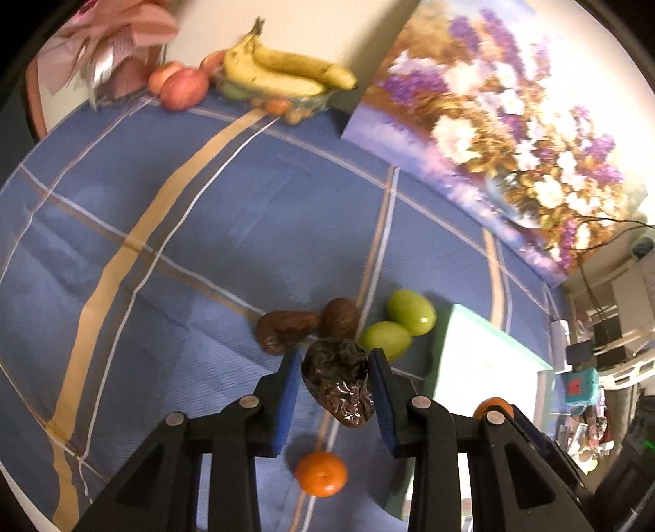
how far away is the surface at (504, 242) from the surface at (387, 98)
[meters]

About 0.331 meters.

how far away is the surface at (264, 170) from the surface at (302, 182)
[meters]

About 0.046 meters.

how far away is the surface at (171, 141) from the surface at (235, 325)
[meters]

About 0.250 meters.

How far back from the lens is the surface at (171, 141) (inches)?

About 9.0 inches.

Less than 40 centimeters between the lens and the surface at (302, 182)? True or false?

True.

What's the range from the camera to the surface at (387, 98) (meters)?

About 0.270 meters.

